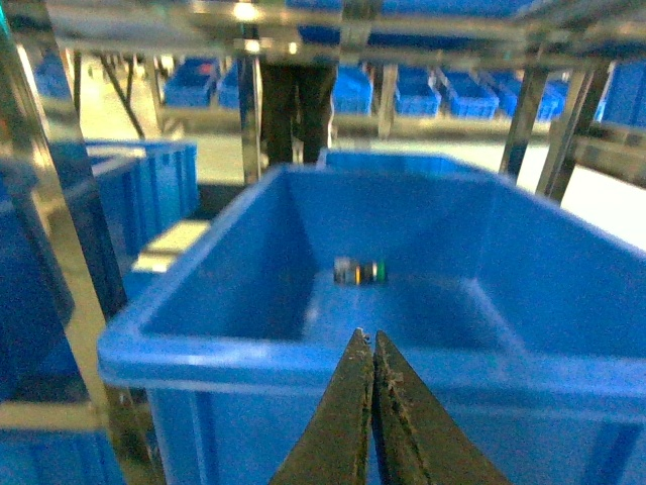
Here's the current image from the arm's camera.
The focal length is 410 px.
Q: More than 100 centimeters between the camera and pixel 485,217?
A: Nope.
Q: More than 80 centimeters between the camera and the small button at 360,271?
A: Nope.
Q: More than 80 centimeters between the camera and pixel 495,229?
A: Nope.
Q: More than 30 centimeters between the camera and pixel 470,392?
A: Nope.
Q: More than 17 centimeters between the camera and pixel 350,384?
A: Nope.
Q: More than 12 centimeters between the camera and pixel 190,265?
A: Yep.
